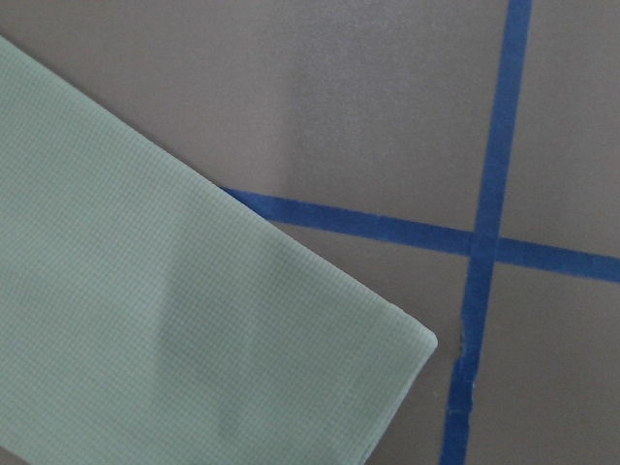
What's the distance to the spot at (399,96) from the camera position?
I'd say 18.7cm.
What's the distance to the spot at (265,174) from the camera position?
I'd say 18.5cm.
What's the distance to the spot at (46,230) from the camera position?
I'd say 18.3cm.
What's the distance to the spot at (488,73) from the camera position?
I'd say 18.8cm.
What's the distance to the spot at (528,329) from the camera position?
I'd say 17.9cm.
